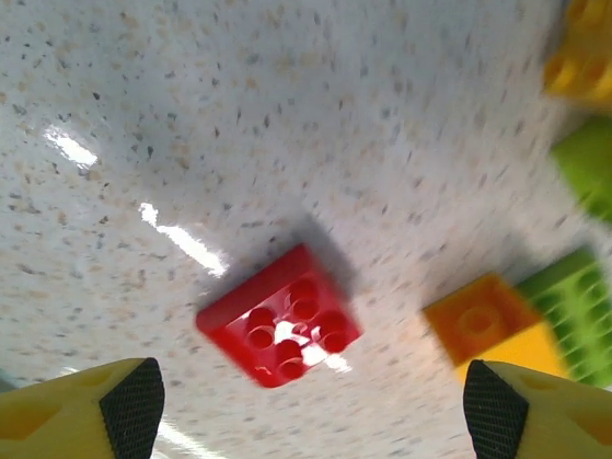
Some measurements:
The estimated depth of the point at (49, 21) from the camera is 11.0 cm.
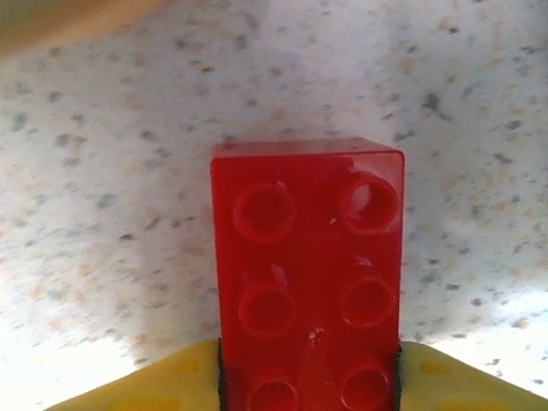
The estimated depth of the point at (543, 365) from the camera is 10.9 cm.
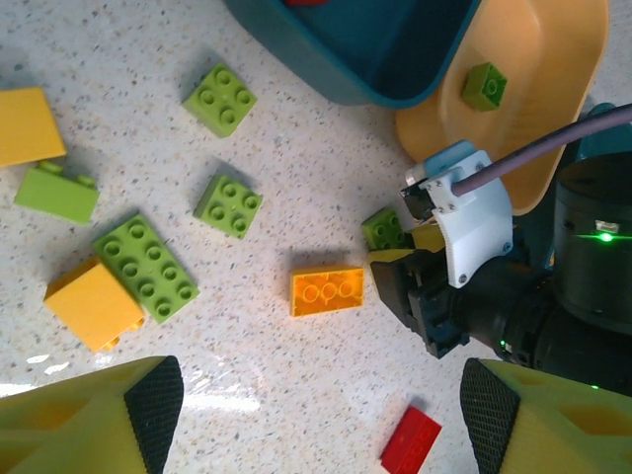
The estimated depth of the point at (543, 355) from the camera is 19.2 cm.
